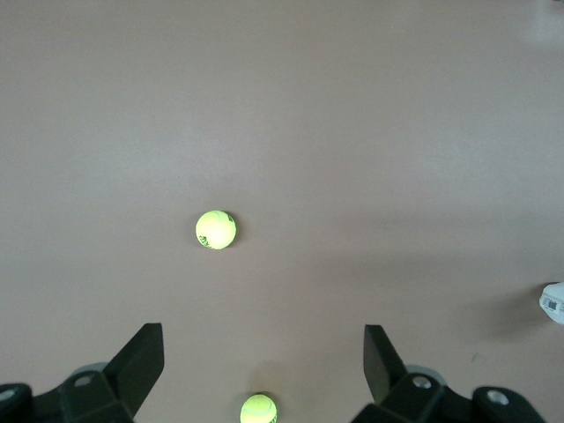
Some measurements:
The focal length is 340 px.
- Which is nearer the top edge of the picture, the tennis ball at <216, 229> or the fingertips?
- The tennis ball at <216, 229>
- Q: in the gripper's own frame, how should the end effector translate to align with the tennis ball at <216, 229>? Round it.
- Left: 11 centimeters; up: 0 centimeters
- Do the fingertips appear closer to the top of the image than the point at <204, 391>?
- Yes
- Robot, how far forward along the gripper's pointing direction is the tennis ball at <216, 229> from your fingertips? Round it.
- 42 centimeters
